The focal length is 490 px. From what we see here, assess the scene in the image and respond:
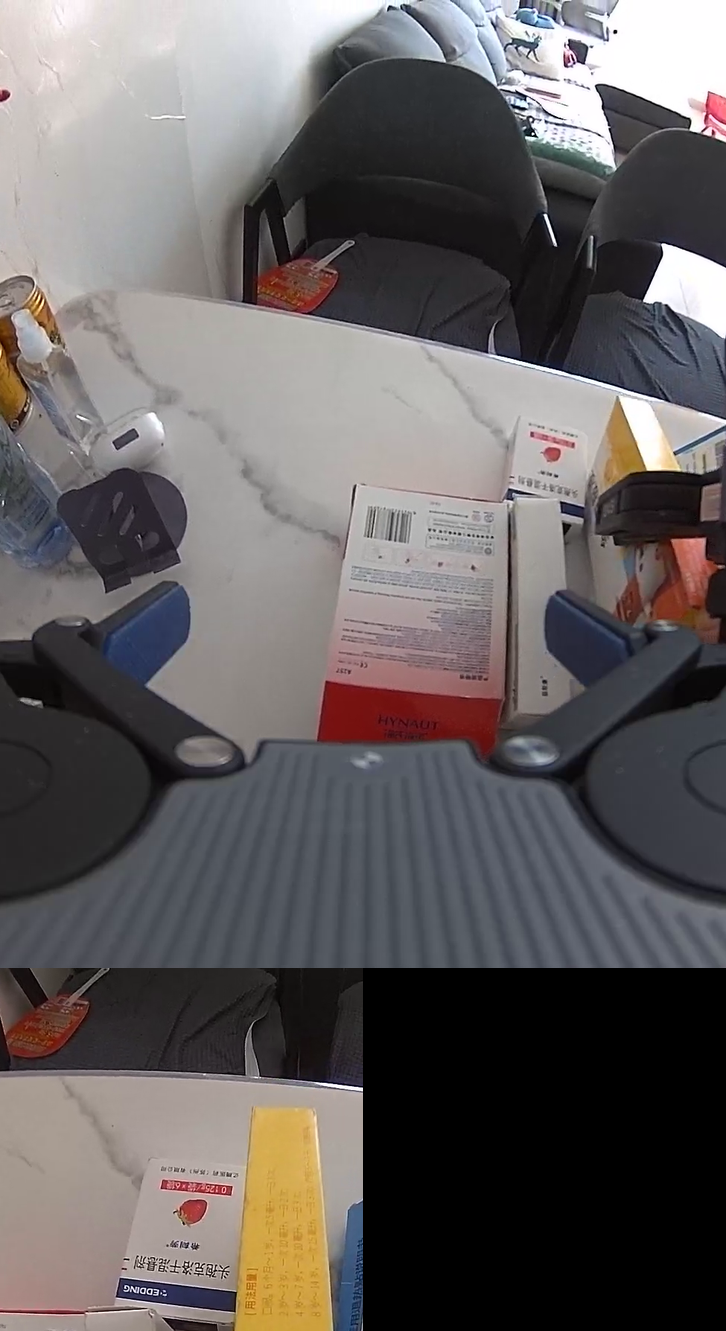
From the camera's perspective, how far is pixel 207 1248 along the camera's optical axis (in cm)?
23.3

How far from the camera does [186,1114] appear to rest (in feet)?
1.045

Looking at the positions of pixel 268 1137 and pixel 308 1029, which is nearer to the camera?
pixel 268 1137

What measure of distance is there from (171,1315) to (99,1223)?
0.277 feet

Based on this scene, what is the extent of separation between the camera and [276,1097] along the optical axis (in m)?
0.317

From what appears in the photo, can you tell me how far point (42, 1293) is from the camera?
0.866ft

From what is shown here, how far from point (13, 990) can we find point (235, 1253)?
791 mm

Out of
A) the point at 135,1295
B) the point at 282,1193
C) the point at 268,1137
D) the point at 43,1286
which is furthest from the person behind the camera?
the point at 43,1286

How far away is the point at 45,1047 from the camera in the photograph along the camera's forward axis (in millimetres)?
834

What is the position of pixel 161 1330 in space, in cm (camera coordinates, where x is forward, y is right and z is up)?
(18.7, -1.0, -7.0)

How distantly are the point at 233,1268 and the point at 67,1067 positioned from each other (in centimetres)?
63.9

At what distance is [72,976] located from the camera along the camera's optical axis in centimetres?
107.3

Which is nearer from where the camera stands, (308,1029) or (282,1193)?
(282,1193)

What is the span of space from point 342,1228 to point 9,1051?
740 millimetres

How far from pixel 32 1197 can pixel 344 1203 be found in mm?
187

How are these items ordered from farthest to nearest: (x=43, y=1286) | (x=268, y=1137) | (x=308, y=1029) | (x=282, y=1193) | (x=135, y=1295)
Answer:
(x=308, y=1029) → (x=43, y=1286) → (x=135, y=1295) → (x=268, y=1137) → (x=282, y=1193)

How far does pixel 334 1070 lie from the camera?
717 mm

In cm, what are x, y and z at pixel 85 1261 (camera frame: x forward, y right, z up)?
(27.1, -5.5, -6.0)

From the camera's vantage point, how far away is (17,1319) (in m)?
0.210

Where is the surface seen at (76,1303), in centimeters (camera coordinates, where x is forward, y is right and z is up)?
(25.7, -5.9, -8.0)

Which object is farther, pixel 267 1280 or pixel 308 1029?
pixel 308 1029

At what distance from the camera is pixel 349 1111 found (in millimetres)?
304

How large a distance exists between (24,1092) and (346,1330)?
0.887ft
